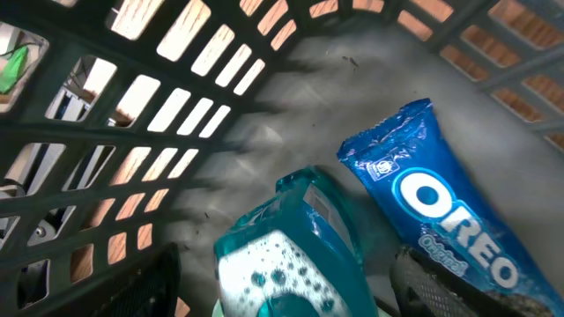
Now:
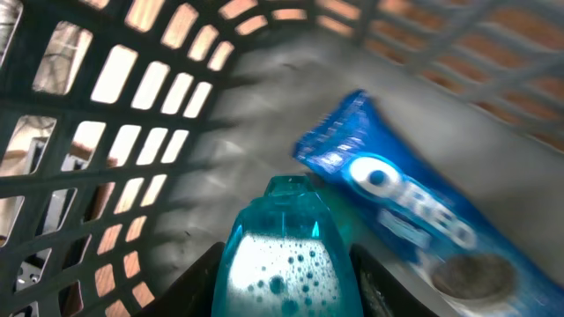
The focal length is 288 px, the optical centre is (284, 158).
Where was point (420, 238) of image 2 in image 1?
[458, 266]
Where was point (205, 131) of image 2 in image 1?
[248, 112]
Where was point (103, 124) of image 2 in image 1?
[158, 82]
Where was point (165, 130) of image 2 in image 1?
[211, 103]
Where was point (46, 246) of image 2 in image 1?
[72, 203]
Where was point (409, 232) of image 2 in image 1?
[447, 258]
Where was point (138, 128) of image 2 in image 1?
[188, 94]
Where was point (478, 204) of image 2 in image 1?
[522, 243]
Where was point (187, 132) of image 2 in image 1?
[229, 109]
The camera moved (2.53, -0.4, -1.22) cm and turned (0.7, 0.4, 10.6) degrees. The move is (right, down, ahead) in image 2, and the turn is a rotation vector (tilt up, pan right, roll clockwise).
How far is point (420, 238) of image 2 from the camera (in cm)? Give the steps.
Match in image 1: (458, 266)
Lens distortion: small
Corrected for the turn = (458, 266) rotated by (-0.7, -0.4, -10.6) degrees = (473, 236)
Disparity in x = 473 - 420 = 53 px
Pixels from centre = 473 - 284 = 189 px
Depth = (focal length * move right - pixels from centre * move ahead) / disparity = (288 * 2.53 - 189 * (-1.22)) / 53 = (728.64 - (-230.58)) / 53 = 959.22 / 53 = 18.1 cm
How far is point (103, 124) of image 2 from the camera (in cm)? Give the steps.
Match in image 1: (158, 82)
Lens distortion: small
Corrected for the turn = (158, 82) rotated by (-0.7, -0.4, -10.6) degrees = (144, 110)
Disparity in x = 144 - 103 = 41 px
Pixels from centre = 144 - 284 = -140 px
Depth = (focal length * move right - pixels from centre * move ahead) / disparity = (288 * 2.53 - (-140) * (-1.22)) / 41 = (728.64 - 170.8) / 41 = 557.84 / 41 = 13.6 cm
